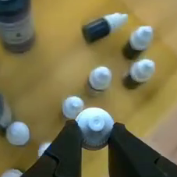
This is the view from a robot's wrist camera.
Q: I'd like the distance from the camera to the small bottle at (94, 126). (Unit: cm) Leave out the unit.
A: 10.2
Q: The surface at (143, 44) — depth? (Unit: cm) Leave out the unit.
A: 22.6
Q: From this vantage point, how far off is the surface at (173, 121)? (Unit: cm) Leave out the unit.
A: 25.0
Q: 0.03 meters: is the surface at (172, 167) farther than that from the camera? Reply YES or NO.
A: YES
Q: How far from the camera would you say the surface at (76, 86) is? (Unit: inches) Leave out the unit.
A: 9.6
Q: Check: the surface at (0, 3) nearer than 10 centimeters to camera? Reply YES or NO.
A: NO
